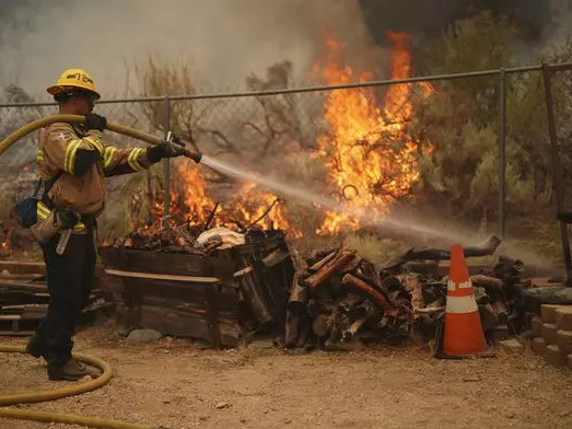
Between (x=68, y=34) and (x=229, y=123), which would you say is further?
(x=68, y=34)

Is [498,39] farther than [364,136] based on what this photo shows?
Yes

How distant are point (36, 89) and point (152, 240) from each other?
8331mm

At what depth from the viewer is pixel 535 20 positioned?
42.0 ft

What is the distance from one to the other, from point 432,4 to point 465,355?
30.6ft

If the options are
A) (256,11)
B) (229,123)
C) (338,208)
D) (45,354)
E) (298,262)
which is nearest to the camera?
(45,354)

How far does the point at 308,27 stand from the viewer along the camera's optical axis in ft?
44.2

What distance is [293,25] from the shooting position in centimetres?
1349

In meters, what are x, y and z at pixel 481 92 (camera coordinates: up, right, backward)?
(2.00, 3.22, -10.93)

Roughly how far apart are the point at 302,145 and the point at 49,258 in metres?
6.37

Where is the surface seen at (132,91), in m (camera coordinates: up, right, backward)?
(2.50, -3.11, -13.23)

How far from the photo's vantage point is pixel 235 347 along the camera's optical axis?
21.1 feet

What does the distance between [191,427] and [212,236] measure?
8.99 ft

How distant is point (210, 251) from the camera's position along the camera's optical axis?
6.49 meters

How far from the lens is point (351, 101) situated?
35.5 ft

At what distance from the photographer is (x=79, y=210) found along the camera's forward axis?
5.15 meters

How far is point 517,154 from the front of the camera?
10.2 meters

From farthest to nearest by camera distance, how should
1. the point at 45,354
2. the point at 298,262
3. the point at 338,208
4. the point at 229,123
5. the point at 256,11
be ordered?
the point at 256,11 > the point at 229,123 > the point at 338,208 > the point at 298,262 > the point at 45,354

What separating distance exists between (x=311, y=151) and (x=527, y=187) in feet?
10.9

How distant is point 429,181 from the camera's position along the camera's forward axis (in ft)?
32.5

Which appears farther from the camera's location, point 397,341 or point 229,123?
point 229,123

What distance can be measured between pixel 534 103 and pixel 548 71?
13.2 feet

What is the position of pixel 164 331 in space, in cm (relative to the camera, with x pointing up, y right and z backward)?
(-121, -126, -678)
